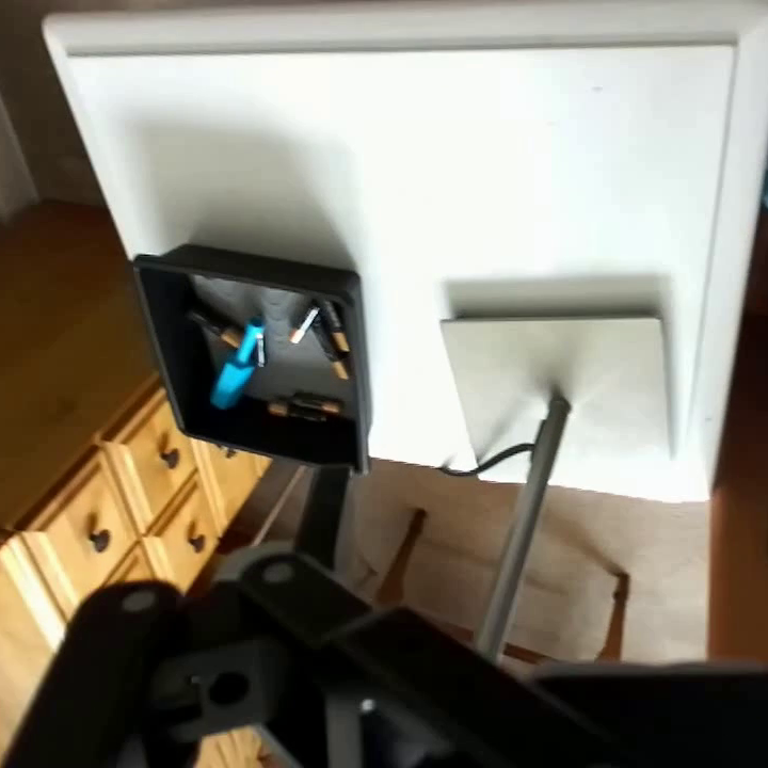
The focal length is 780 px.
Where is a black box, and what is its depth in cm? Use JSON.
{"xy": [326, 444], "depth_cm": 66.2}
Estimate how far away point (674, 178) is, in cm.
45.0
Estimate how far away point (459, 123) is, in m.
0.469
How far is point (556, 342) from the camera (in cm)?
54.6
